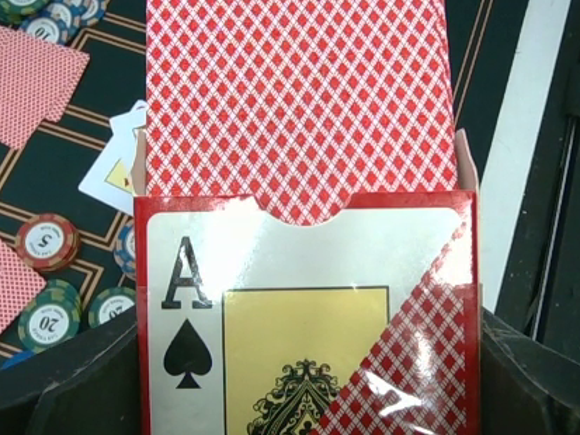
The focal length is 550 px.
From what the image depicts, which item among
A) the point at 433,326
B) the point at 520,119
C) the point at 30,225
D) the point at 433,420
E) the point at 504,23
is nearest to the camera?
the point at 433,420

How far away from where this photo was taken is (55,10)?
1.557 ft

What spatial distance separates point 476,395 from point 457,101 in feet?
1.36

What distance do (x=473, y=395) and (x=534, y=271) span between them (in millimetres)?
373

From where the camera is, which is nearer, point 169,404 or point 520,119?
point 169,404

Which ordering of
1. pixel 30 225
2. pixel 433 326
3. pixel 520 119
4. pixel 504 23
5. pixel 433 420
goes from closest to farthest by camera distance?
pixel 433 420
pixel 433 326
pixel 30 225
pixel 520 119
pixel 504 23

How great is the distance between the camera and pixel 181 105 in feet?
0.37

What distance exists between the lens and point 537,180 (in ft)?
1.42

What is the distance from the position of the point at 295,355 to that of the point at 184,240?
1.16 inches

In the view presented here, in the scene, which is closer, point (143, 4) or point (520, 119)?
point (520, 119)

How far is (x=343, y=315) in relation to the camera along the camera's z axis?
0.10 m

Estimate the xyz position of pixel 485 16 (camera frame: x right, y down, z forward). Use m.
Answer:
(0.174, -0.179, 0.482)

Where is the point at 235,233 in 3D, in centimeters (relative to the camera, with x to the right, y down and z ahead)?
(-1.0, 0.3, 10.4)

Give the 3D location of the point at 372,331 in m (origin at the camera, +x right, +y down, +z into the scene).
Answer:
(0.015, 0.021, 0.100)

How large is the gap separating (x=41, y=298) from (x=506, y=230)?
34.1 centimetres

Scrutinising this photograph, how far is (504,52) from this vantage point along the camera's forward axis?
1.540 feet

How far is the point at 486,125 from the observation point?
1.463 feet

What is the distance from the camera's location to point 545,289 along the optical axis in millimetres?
403

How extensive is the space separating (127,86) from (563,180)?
36.2cm

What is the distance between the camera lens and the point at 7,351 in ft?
1.28

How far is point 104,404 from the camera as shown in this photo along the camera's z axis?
2.80 inches

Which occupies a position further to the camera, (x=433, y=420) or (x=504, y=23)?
(x=504, y=23)
